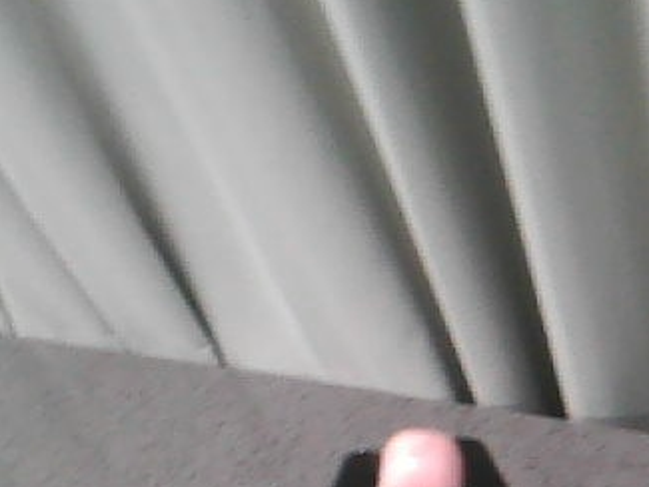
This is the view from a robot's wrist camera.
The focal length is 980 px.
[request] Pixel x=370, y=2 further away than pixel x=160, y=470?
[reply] No
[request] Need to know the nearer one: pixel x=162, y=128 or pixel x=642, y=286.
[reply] Pixel x=642, y=286
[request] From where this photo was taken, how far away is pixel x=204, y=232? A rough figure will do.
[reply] About 68 centimeters
